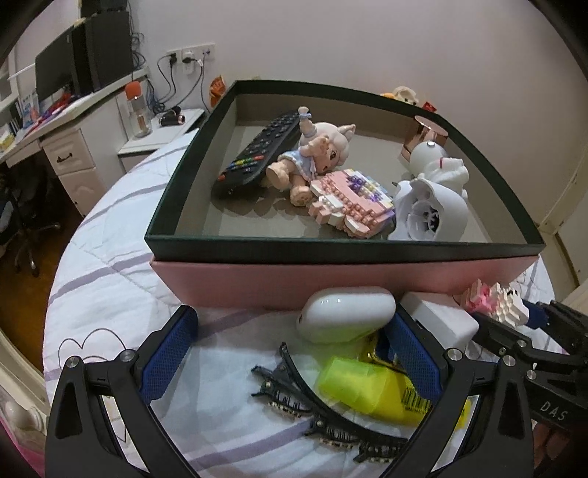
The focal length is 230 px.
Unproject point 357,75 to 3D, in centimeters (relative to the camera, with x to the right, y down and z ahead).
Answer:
(31.9, -77.0, 80.7)

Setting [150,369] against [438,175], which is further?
[438,175]

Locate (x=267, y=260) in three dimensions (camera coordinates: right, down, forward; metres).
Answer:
(-0.008, 0.007, 0.085)

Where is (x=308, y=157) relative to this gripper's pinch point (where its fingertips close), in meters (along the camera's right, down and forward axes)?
(0.015, -0.094, 0.022)

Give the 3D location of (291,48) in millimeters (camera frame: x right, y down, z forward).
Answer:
(14, -844, 721)

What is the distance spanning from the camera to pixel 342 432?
2.99 inches

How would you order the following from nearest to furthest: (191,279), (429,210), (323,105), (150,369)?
(150,369)
(191,279)
(429,210)
(323,105)

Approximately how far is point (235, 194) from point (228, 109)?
0.098 meters

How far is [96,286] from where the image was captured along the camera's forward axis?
4.31 inches

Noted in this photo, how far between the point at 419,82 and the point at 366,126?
3.249 feet

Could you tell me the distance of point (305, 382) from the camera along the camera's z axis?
3.80 inches

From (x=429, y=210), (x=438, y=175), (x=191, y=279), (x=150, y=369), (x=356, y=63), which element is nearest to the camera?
(x=150, y=369)

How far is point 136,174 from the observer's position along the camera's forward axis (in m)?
0.182

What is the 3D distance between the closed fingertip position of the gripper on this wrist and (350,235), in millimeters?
55

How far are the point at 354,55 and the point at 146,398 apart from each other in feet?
3.828

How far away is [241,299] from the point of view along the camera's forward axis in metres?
0.109

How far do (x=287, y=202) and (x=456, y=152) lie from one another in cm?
23.4

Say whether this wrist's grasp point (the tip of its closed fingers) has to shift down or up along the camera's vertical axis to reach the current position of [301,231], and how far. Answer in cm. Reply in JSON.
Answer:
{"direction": "up", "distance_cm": 4.2}

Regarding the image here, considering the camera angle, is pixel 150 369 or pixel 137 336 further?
pixel 137 336

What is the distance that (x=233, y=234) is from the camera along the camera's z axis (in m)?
0.146

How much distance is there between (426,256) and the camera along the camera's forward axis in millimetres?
88

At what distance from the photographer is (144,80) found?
0.727m

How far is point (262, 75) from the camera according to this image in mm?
832

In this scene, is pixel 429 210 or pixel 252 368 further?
pixel 429 210

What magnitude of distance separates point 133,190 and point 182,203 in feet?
0.344

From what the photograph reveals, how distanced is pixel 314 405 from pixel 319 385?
0.42 inches

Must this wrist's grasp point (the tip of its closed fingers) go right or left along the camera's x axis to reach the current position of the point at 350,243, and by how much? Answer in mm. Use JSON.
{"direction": "right", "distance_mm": 23}
